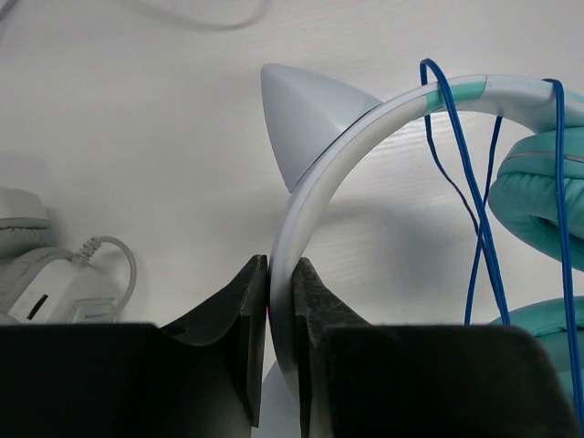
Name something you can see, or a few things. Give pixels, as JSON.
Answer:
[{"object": "thin blue cable", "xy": [475, 227]}]

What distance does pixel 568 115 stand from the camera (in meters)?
0.128

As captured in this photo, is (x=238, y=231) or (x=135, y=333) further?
(x=238, y=231)

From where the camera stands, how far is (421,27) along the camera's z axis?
0.913 feet

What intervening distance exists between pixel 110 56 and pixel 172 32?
0.168ft

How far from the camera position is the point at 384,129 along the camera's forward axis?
0.403ft

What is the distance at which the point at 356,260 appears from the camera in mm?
277

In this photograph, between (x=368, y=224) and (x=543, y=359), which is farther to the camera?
(x=368, y=224)

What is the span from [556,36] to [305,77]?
0.875 feet

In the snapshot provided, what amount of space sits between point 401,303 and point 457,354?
0.852 ft

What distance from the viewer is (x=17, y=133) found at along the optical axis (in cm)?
27.4

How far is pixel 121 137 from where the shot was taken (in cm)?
27.5

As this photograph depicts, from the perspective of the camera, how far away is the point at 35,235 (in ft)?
0.718

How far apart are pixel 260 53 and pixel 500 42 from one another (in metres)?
0.190

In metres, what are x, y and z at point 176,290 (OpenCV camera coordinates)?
(-0.091, 0.051, 0.275)

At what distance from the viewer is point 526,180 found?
0.450 ft

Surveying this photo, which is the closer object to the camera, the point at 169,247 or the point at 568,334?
the point at 568,334

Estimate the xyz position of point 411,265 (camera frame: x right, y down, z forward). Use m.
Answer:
(0.091, 0.032, 0.278)
